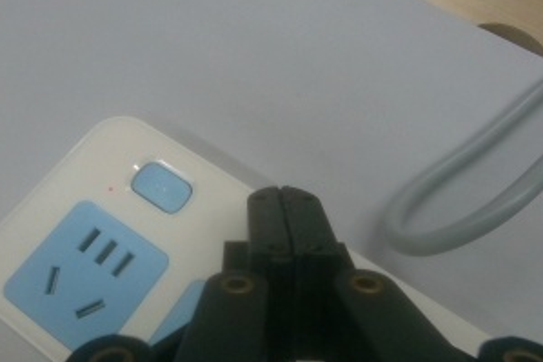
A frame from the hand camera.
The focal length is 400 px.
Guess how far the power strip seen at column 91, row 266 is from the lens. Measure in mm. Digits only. 111
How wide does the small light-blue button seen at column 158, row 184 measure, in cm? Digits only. 1.1
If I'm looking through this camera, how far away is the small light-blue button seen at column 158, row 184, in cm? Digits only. 12.1
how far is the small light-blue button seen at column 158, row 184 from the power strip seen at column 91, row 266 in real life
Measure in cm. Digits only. 3.1
